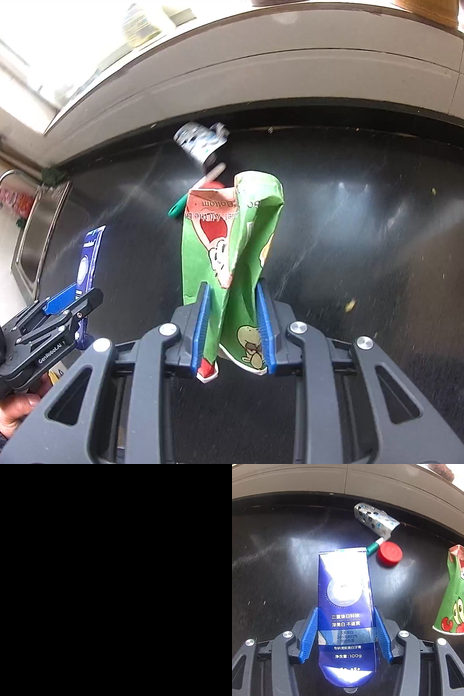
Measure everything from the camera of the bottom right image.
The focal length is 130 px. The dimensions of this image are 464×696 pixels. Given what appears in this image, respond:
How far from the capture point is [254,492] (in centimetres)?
27.5

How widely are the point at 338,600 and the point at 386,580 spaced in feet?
0.532

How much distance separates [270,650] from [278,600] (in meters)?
0.166

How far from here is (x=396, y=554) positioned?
27.2 cm

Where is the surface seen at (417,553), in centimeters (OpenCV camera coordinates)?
(17.9, -6.5, 30.4)

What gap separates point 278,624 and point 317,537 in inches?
7.86

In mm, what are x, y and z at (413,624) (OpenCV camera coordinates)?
(129, 88, 227)

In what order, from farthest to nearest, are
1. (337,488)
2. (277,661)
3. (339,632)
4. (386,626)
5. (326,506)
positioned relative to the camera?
(326,506)
(337,488)
(339,632)
(386,626)
(277,661)

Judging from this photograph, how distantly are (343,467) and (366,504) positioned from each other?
0.382 ft

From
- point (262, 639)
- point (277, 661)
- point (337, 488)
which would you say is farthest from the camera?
point (337, 488)

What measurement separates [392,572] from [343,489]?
0.790 ft

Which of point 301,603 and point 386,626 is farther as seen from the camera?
point 301,603

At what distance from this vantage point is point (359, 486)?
0.271 metres

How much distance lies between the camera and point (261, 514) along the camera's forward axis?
1.005 ft

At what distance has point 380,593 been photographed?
0.807 ft

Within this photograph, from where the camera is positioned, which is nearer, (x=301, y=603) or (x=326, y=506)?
(x=301, y=603)

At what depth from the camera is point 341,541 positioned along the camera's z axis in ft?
0.941

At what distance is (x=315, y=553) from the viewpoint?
266 millimetres

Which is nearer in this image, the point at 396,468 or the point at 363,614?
the point at 363,614

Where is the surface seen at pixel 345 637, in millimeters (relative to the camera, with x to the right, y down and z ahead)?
(-2, 52, 111)

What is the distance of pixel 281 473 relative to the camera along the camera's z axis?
23.4cm

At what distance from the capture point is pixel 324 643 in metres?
0.110

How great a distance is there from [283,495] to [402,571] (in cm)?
37.9
